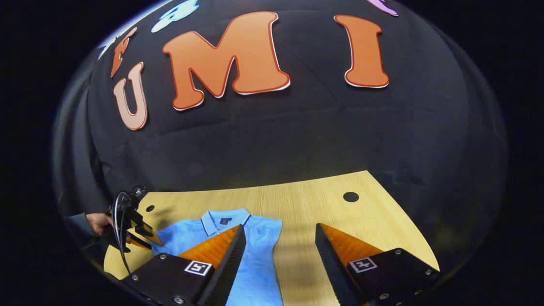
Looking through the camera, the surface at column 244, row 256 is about 28.5 cm away.
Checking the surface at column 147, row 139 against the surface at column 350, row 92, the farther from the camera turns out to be the surface at column 147, row 139.
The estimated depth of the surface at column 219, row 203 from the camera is 51.0 cm.
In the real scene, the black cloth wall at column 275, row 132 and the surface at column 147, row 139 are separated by 49.7 cm, point to point.
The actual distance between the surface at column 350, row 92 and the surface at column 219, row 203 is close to 58.9 cm.
